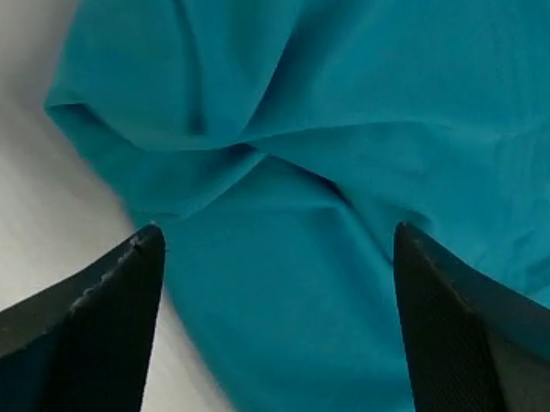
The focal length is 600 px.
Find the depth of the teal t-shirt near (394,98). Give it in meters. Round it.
The distance from the camera to the teal t-shirt near (394,98) is 0.24 meters.
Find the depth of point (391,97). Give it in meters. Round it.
The distance from the camera to point (391,97) is 0.24 meters.
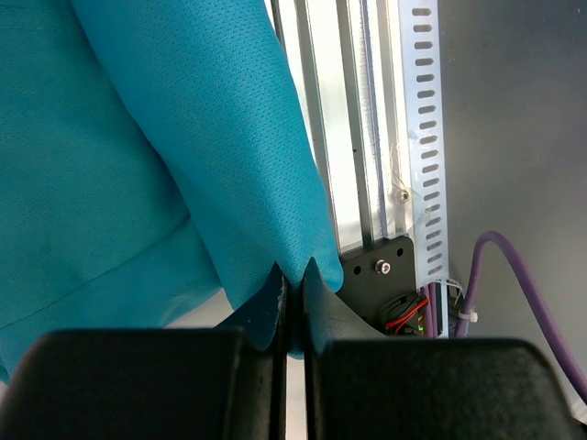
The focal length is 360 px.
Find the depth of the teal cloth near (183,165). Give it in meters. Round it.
The distance from the camera to the teal cloth near (183,165) is 0.15 meters.
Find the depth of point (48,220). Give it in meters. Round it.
The distance from the camera to point (48,220) is 0.16 meters.
